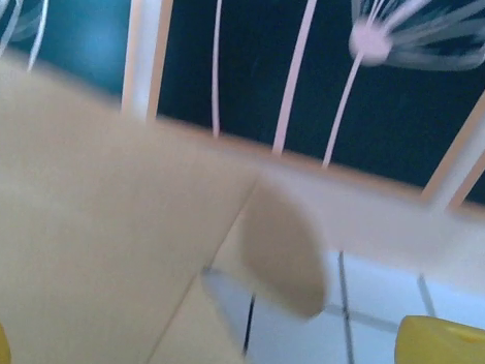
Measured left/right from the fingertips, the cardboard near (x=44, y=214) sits 5.9 cm to the left.
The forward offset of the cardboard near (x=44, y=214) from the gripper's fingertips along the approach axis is 6.9 cm.
